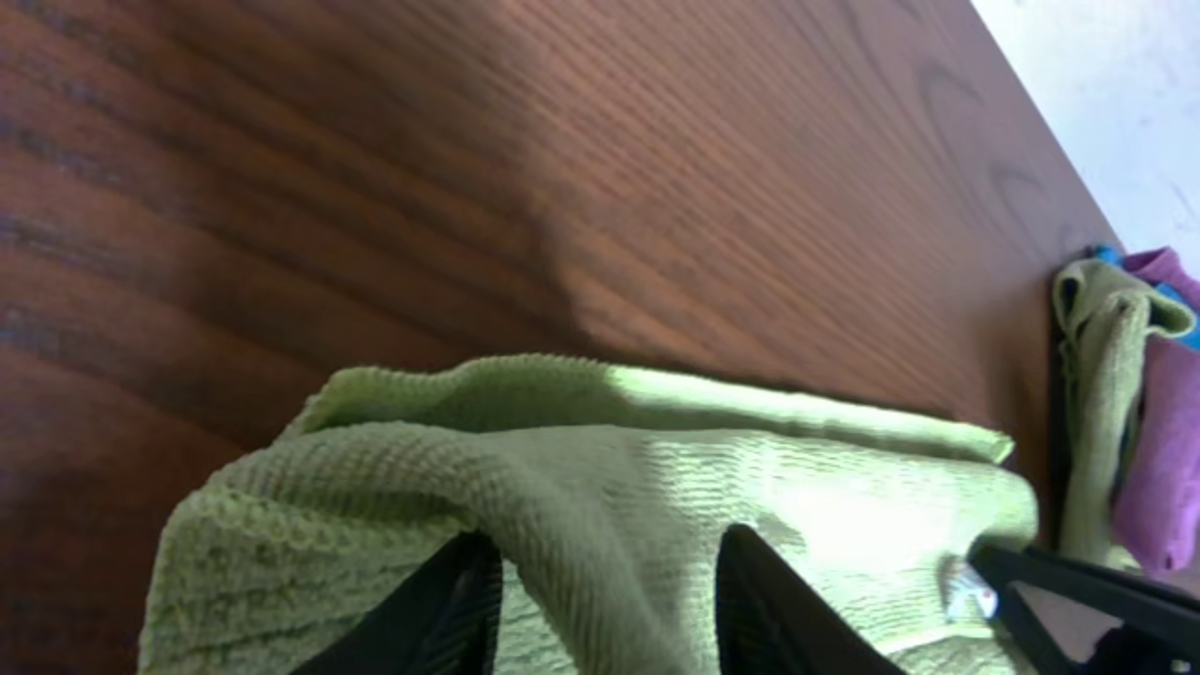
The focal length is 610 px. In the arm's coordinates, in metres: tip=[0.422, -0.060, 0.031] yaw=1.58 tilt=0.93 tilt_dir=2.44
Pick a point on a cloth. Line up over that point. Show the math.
Cloth: at (589, 458)
Spot straight below the gripper: (598, 553)
Gap right in the image: about 0.018 m
Gap up in the image: about 0.015 m
Image right, in the arm's axes = (cos(yaw), sin(yaw)) = (cos(1.58), sin(1.58)) = (-0.009, 1.000)
Image up, in the arm's axes = (-sin(yaw), cos(yaw)) = (-1.000, -0.009)
Move = gap right * image right + gap up * image up = 0.018 * (-0.009, 1.000) + 0.015 * (-1.000, -0.009) = (-0.015, 0.018) m
Target = tip + move = (0.422, -0.060) + (-0.015, 0.018) = (0.407, -0.042) m
Distance to move = sqrt((-0.015)^2 + 0.018^2) = 0.023 m
Lined up already (within 0.02 m)? 0.023 >= 0.02, so no
